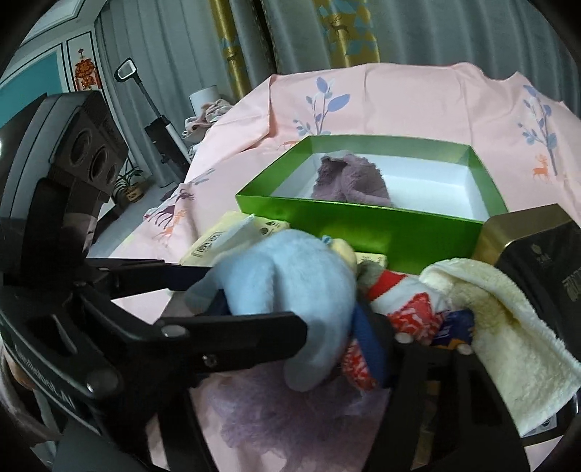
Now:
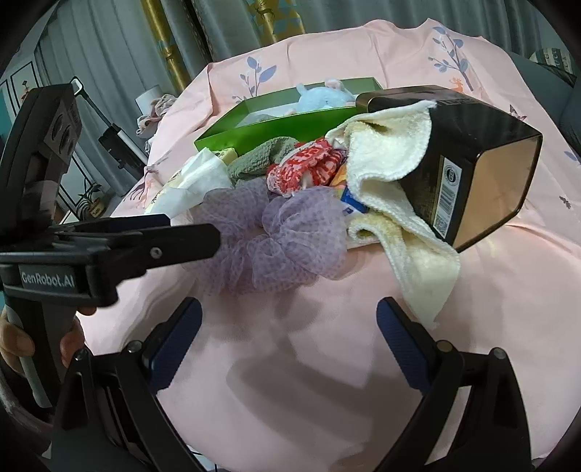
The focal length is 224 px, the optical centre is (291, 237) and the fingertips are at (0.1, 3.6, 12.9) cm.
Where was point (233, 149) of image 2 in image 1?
[287, 224]
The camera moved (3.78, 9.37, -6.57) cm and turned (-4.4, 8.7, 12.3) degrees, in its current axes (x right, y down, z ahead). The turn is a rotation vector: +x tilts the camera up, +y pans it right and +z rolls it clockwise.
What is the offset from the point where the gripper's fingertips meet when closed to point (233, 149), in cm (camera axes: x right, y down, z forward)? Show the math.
Match in image 1: (287, 224)
Lens distortion: too large to triangulate
Depth ~ 27.7 cm
Right of the camera ~ -7.9 cm
Down from the camera ~ -11.8 cm
From the fingertips = (right, down, depth) - fingertips = (-7.9, -11.8, 27.7) - (0.1, 3.6, 12.9) = (-8.0, -15.4, 14.8) cm
Is that point where the fingertips would close? no
